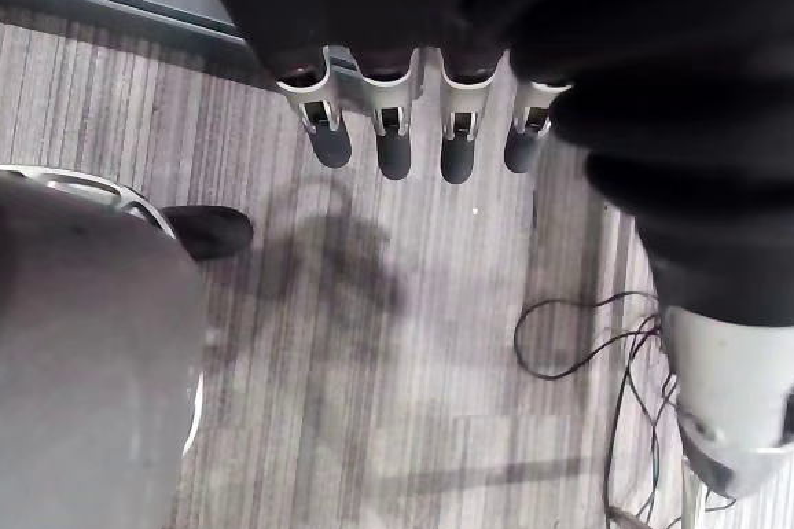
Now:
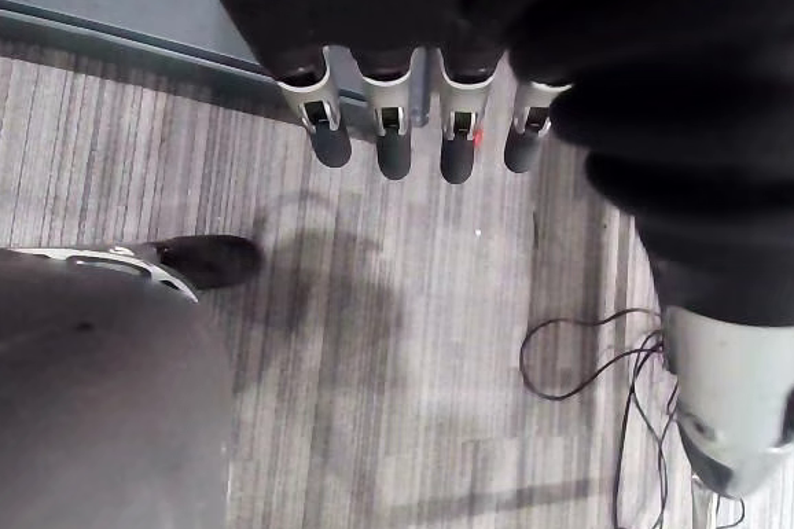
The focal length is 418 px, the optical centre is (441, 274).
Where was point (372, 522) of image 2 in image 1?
[363, 492]
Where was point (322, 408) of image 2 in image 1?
[314, 380]
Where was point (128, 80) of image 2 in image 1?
[120, 46]
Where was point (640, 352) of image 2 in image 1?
[637, 334]
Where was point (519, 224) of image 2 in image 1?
[517, 202]
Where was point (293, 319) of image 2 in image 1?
[285, 292]
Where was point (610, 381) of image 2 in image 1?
[605, 362]
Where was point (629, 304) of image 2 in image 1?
[628, 287]
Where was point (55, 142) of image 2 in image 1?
[47, 109]
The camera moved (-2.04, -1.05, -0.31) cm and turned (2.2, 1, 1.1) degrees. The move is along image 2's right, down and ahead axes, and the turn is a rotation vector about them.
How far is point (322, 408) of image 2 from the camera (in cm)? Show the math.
In image 1: (314, 380)
Lens distortion: small
With the camera's turn undone = (314, 380) rotated by (-2.2, -1, -1.1) degrees = (307, 400)
Parallax in x = 307 - 322 = -15 px
Pixels from centre = 307 - 441 = -134 px
Depth = (focal length * move right - pixels from centre * move ahead) / parallax = (418 * (-2.04) - (-134) * (-0.31)) / (-15) = (-852.72 - 41.54) / (-15) = -894.26 / (-15) = 59.6 cm
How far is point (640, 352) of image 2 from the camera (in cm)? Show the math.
In image 1: (637, 334)
Lens distortion: small
With the camera's turn undone = (637, 334) rotated by (-2.2, -1, -1.1) degrees = (631, 346)
Parallax in x = 631 - 640 = -9 px, too small to triangulate
Depth by eye ~ 82.1 cm
